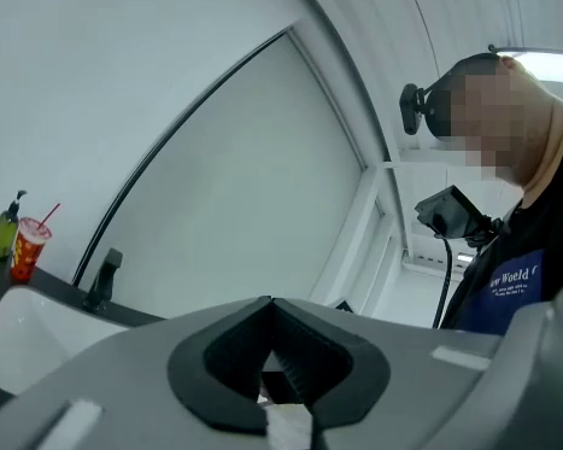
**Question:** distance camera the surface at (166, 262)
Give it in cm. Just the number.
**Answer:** 73.5

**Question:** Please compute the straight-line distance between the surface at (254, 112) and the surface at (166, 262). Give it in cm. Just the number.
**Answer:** 89.5

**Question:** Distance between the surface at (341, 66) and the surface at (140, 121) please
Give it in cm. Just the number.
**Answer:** 142.8

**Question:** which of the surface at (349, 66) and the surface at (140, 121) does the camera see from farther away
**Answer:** surface at (349, 66)

